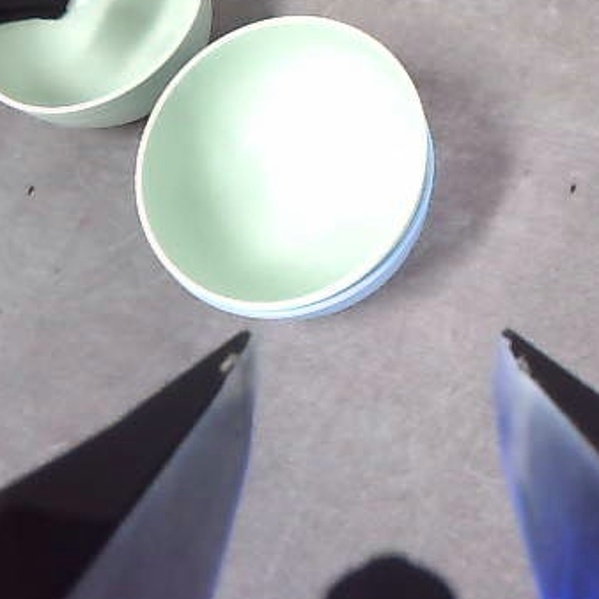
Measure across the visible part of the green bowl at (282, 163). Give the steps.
Real size ≈ 13.2 cm
Opposite edges: (155, 249), (409, 80)
Size in the image = √((409 - 155)² + (249 - 80)²) = 305 px
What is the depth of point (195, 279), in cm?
34.0
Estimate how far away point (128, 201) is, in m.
0.44
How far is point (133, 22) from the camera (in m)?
0.49
